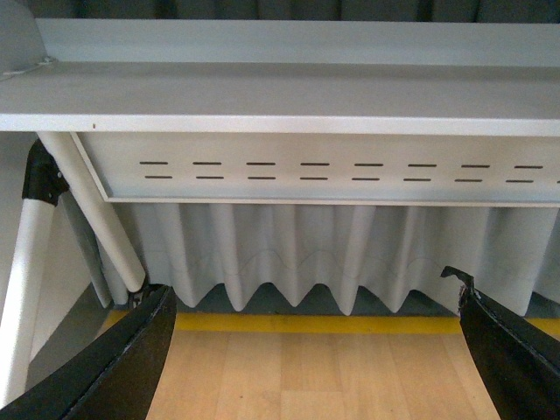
How far is the surface at <204, 269> from me, looking through this camera? A rough figure will do. Answer: Along the camera's viewing axis, the surface at <204, 269> is 80 cm out.
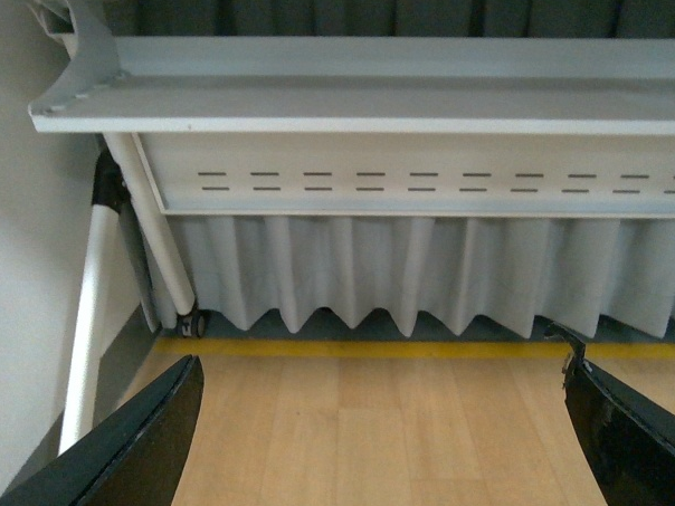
How far is the surface at <158, 490> from me, looking through this camera? A rough figure will do. Answer: Along the camera's viewing axis, the surface at <158, 490> is 8 cm out.
